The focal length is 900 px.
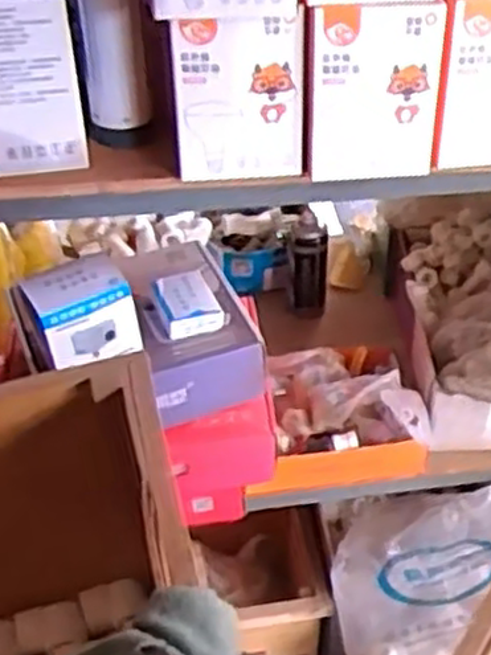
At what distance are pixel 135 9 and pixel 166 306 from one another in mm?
345

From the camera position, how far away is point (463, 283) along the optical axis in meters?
1.340

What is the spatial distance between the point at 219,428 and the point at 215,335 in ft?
0.386

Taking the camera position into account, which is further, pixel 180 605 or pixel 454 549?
pixel 454 549

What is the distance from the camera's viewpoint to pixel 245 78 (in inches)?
33.04

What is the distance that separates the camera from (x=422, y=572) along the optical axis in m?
1.271

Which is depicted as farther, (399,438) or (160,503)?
(399,438)

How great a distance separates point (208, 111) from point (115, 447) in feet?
1.096

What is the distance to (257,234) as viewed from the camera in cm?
159.5

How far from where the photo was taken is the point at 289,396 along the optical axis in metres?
1.280

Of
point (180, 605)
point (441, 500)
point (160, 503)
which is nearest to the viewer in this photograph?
point (180, 605)

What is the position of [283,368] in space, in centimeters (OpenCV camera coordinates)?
(5.7, 6.0, 130.8)

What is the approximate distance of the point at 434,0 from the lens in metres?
0.805

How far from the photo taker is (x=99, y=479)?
757 mm

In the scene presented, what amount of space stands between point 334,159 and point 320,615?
0.730 m

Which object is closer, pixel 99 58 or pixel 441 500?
pixel 99 58

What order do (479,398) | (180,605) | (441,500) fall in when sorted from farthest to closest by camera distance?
(441,500), (479,398), (180,605)

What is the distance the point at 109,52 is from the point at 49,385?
37.8cm

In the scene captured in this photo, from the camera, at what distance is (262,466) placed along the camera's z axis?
1.111 metres

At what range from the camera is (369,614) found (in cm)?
128.8

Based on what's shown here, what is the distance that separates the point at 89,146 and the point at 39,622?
467 millimetres

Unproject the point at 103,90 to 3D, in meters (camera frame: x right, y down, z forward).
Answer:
(-0.141, -0.239, 0.931)

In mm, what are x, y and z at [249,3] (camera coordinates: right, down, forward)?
(5, -276, 774)
